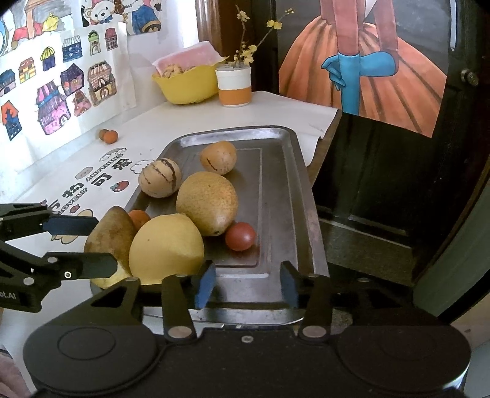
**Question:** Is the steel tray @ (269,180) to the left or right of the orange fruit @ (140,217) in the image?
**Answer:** right

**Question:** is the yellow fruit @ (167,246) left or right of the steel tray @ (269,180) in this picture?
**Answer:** left

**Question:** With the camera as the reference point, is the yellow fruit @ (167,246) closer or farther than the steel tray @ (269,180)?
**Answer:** closer

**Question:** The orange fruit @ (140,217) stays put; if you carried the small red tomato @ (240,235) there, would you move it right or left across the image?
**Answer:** left

